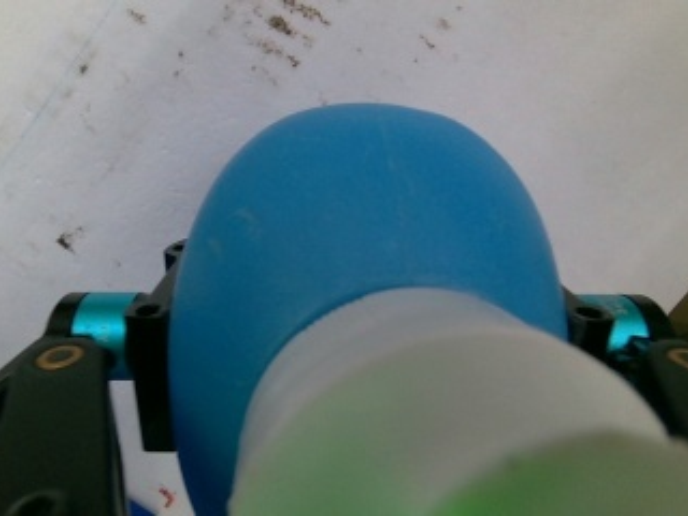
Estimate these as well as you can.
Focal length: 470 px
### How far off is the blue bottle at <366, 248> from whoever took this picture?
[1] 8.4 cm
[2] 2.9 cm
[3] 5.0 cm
[1] 8.4 cm

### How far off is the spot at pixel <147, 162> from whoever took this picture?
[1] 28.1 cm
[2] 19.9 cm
[2] 19.9 cm

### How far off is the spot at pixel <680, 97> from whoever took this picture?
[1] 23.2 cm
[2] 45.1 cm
[1] 23.2 cm

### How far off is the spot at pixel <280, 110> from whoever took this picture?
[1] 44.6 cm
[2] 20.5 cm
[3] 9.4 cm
[2] 20.5 cm

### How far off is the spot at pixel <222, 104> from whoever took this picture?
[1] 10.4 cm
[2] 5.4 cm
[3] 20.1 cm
[3] 20.1 cm

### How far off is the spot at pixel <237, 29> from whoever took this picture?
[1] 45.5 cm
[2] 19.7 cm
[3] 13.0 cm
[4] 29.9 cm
[2] 19.7 cm

